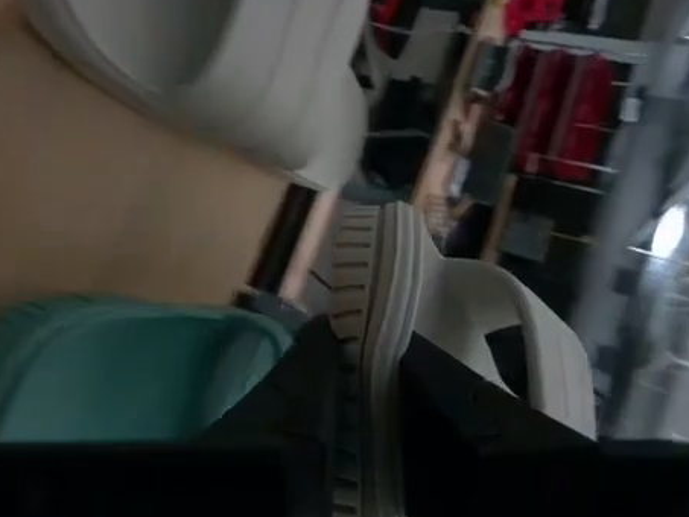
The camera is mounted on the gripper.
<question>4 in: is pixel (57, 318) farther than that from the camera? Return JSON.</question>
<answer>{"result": true}</answer>
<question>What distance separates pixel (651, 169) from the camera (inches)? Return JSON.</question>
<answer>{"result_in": 170.2}</answer>
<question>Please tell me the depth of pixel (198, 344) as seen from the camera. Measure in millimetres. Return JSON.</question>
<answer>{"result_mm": 250}</answer>
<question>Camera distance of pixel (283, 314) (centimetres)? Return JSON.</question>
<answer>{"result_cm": 62.6}</answer>
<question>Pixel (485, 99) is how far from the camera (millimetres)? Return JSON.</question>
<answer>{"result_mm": 2538}</answer>
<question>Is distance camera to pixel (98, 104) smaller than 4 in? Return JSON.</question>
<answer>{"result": false}</answer>
